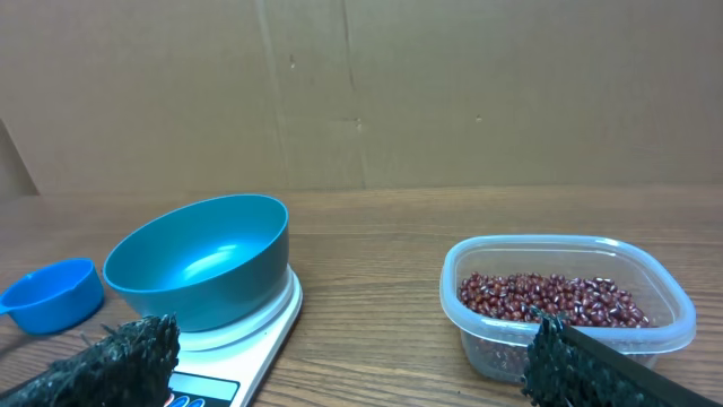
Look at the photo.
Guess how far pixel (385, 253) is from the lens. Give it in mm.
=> Approximately 463 millimeters.
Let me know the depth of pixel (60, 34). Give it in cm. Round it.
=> Estimated at 67 centimeters.
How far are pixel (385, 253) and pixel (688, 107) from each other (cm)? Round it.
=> Somewhere around 45 centimeters.
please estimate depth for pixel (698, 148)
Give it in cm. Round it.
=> 50 centimeters from the camera.
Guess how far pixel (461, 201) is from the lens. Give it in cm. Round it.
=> I'd estimate 56 centimeters.
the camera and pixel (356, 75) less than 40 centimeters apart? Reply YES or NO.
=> NO
